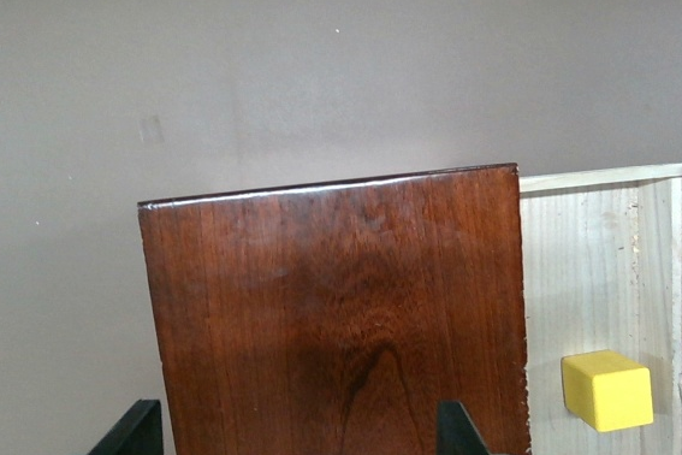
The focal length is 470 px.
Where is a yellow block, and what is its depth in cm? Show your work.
Pixel: (608, 391)
Endpoints: (603, 350), (611, 429)
Size in the image = sqrt((611 - 603)^2 + (429 - 350)^2) = 79 px
Actual size: about 6.7 cm
Depth = focal length * actual size / size in the image = 470 * 6.7 / 79 = 39.9 cm
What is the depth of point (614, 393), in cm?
37.7
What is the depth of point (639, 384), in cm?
37.8
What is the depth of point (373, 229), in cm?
31.4
